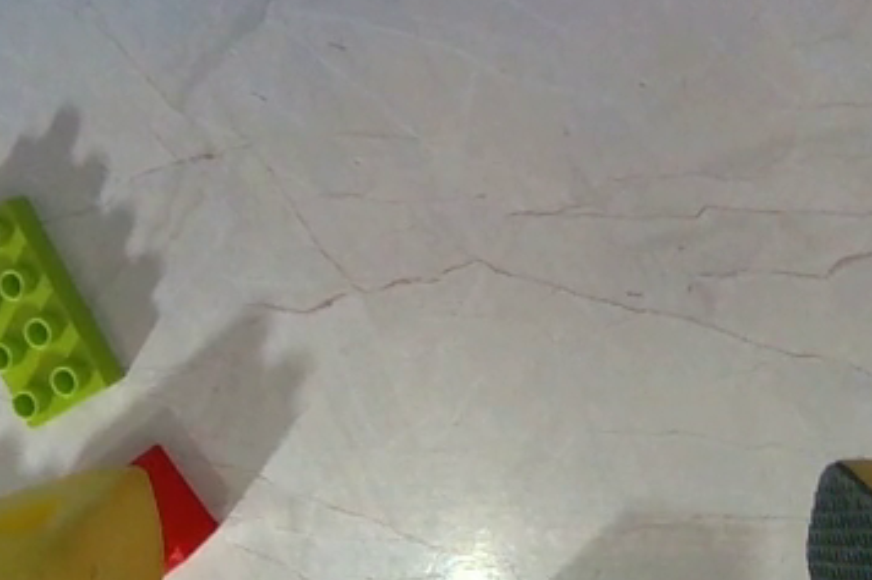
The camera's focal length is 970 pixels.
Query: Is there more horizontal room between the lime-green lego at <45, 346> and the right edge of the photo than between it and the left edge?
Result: yes
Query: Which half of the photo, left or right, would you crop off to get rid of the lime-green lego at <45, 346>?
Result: left
